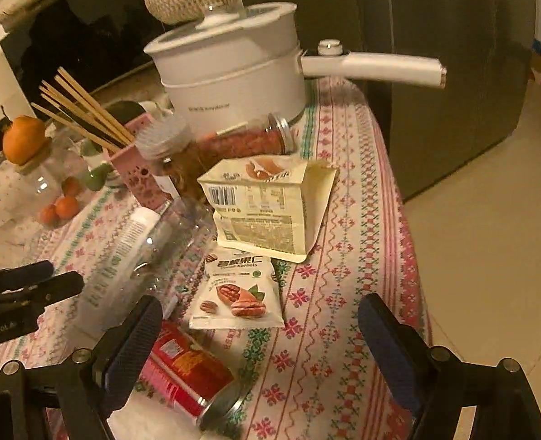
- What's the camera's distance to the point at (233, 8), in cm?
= 33.8
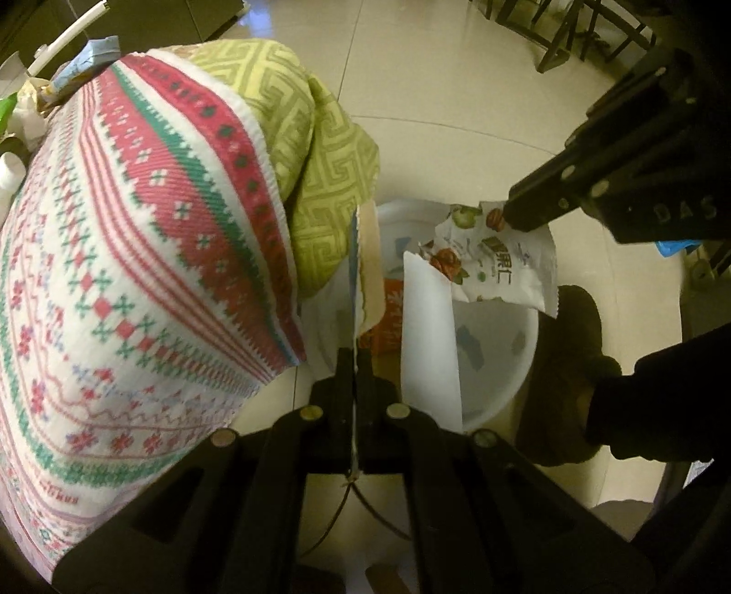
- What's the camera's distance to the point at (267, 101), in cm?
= 8.4
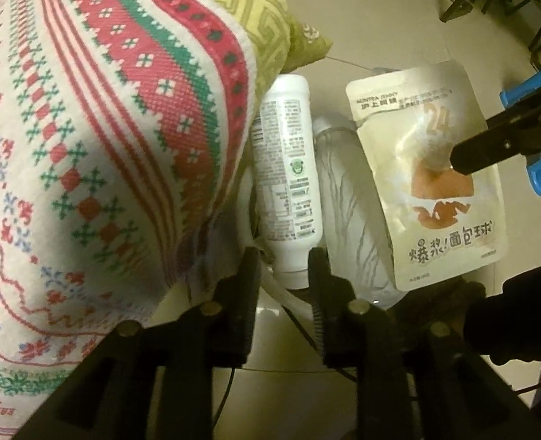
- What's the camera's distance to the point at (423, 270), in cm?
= 17.2
